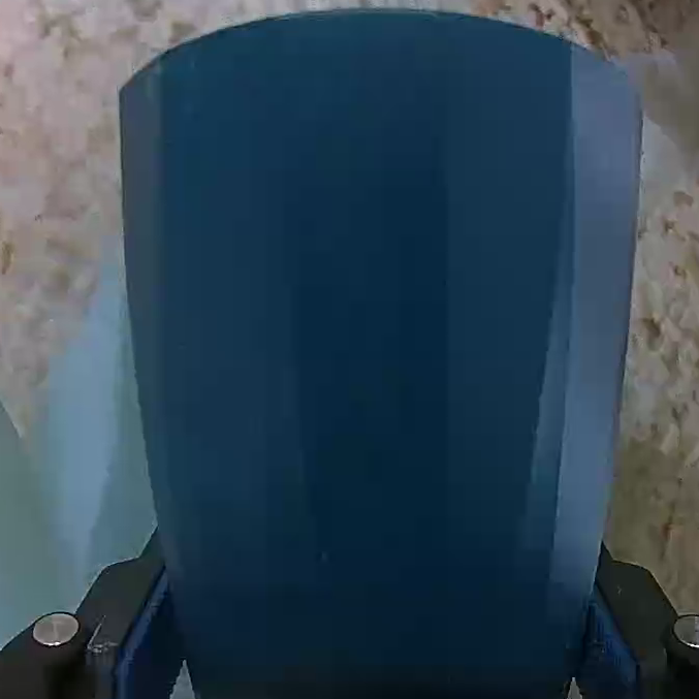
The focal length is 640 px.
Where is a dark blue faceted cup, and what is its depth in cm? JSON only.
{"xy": [379, 402], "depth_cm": 6.1}
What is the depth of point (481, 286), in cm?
6.1
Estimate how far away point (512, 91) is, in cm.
5.8
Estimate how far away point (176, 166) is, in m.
0.061
